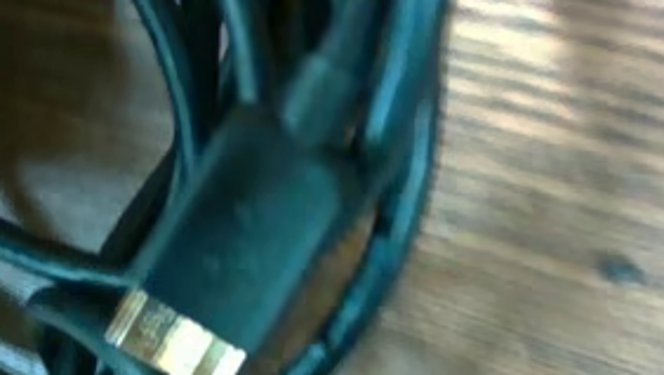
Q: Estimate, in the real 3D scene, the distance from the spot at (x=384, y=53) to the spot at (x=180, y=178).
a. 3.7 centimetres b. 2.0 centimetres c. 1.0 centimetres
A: a
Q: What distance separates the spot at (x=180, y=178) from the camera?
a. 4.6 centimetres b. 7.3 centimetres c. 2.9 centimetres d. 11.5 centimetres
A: d
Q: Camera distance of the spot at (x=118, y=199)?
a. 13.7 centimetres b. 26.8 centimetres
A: a
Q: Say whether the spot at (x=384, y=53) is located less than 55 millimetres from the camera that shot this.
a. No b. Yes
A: a
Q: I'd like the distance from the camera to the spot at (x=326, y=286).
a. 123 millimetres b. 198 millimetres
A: a
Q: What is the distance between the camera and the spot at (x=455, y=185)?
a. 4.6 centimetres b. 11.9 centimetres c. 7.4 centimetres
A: b
